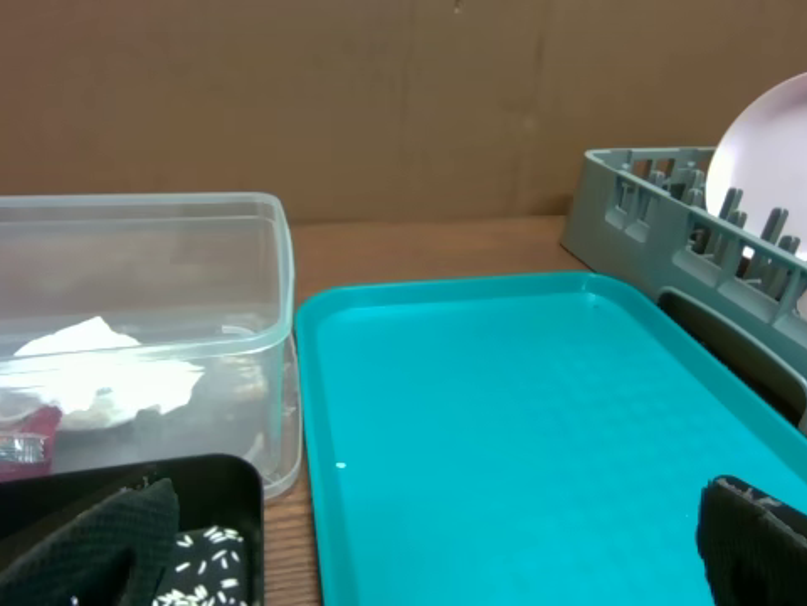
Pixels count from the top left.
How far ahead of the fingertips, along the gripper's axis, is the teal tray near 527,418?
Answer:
221 mm.
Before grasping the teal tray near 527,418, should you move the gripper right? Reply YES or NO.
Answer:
YES.
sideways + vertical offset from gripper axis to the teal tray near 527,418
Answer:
Right by 57 mm, down by 154 mm.
